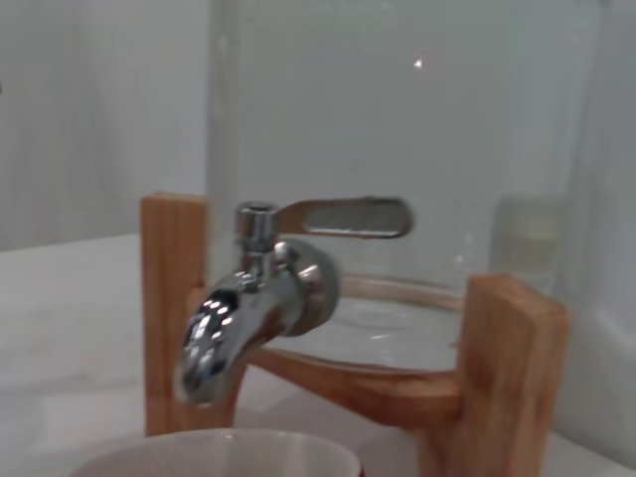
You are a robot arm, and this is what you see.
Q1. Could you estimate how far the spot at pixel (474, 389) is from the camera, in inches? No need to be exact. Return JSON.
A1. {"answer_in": 8}

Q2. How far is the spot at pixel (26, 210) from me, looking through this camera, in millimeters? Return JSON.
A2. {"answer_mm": 979}

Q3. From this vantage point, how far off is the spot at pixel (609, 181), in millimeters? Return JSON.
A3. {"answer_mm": 332}

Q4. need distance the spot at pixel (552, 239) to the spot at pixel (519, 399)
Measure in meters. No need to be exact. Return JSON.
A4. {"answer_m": 0.19}

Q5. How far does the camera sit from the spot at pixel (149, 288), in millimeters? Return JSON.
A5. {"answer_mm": 286}

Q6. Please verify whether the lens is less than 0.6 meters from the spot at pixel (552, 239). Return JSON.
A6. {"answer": true}

